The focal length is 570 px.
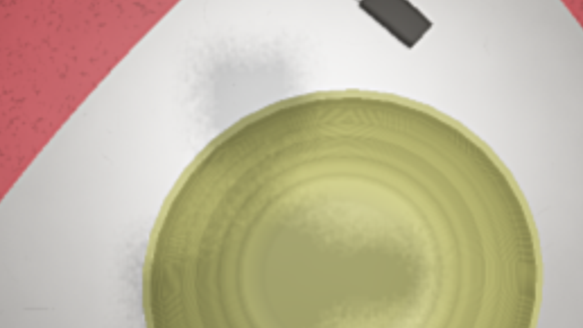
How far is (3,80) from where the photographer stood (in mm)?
230

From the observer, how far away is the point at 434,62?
232mm

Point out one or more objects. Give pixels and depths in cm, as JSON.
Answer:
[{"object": "bowl", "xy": [344, 277], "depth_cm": 23.4}, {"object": "plug", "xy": [385, 5], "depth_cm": 22.3}]

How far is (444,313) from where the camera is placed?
0.758ft

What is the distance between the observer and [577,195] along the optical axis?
237 mm

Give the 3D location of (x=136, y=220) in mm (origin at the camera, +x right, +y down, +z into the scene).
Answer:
(-66, 23, 235)

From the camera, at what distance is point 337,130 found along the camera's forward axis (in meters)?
0.213

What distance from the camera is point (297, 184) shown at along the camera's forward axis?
0.752 feet

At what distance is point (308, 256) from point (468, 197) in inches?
2.74

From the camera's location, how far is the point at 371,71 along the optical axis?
9.14 inches

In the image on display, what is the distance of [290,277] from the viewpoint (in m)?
0.234

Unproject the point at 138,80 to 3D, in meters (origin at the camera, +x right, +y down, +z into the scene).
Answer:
(-0.063, -0.036, 0.231)
